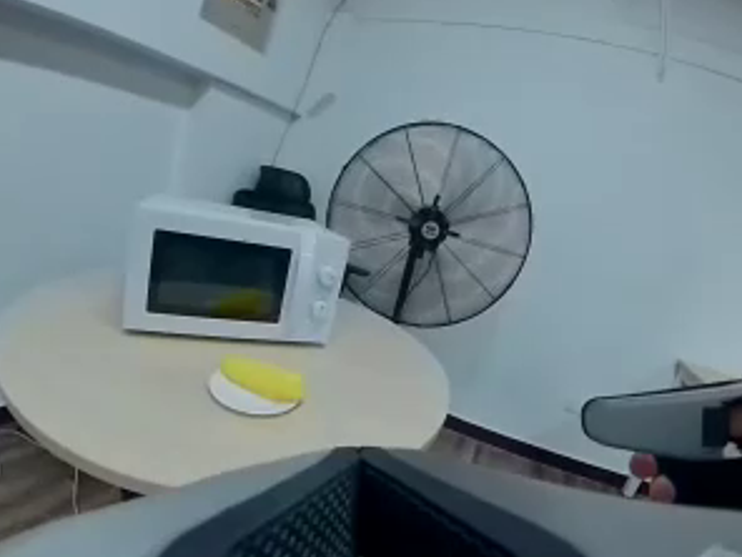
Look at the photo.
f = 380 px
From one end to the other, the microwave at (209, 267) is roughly 16.5 in.
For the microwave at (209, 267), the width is 10.3 in.
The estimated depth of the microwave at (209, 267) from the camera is 27.9 in.
